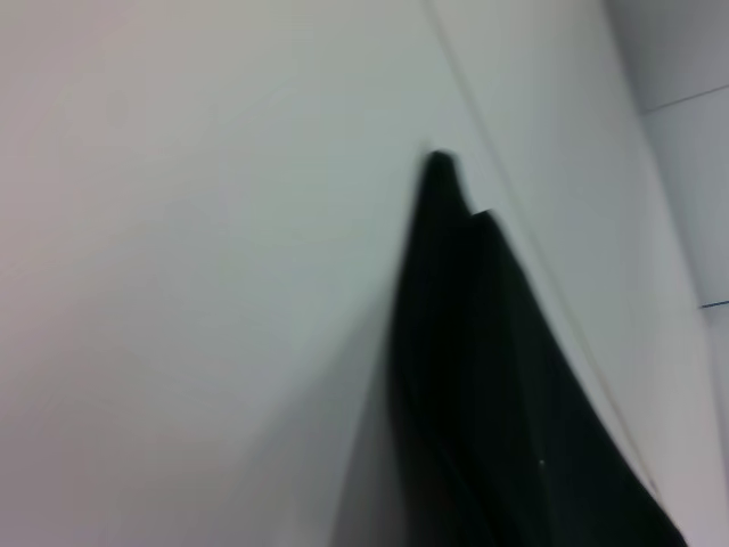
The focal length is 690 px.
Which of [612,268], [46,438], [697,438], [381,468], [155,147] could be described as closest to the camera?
[46,438]

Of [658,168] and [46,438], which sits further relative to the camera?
[658,168]

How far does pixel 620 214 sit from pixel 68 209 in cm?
61.7

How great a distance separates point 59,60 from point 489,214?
0.671 feet

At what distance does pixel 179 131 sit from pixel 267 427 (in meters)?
0.077

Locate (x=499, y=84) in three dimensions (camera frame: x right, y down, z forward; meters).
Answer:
(0.084, -0.114, 0.412)

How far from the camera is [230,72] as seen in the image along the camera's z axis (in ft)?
0.637

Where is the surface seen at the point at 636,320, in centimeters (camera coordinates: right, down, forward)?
(25.4, 4.0, 63.6)

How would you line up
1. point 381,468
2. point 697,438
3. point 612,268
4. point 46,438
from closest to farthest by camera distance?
point 46,438 < point 381,468 < point 612,268 < point 697,438

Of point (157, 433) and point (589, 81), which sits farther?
point (589, 81)

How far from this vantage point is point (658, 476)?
585 millimetres

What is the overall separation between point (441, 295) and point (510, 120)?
0.609ft

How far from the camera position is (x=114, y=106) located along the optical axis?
15.6 cm

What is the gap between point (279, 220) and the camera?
200 millimetres

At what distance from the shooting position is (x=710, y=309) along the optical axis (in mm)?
1154

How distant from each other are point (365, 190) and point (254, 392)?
0.098m

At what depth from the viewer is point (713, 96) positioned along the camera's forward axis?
899mm

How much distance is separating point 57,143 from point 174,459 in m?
0.070

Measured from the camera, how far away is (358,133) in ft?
0.827

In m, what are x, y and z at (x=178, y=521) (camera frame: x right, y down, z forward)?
(-0.038, 0.052, 0.148)

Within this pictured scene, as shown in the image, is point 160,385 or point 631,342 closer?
point 160,385

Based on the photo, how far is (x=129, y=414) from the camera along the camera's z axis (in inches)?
5.60

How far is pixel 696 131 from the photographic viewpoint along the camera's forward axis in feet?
3.086
